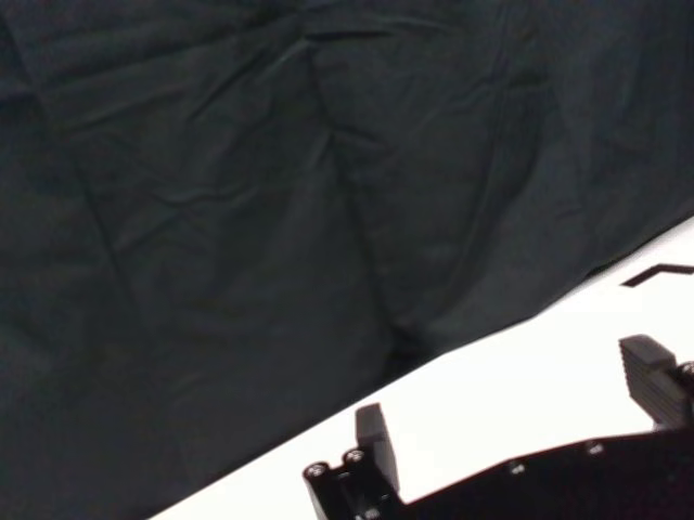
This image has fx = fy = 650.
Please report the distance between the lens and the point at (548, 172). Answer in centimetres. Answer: 51 centimetres from the camera.
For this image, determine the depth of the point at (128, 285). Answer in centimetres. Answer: That's 38 centimetres.
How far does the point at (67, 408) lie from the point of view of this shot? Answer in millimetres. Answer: Close to 376 millimetres.
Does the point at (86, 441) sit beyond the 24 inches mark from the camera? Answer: No
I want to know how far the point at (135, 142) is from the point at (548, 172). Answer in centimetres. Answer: About 31 centimetres, straight-line.
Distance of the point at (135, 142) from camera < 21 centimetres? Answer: No
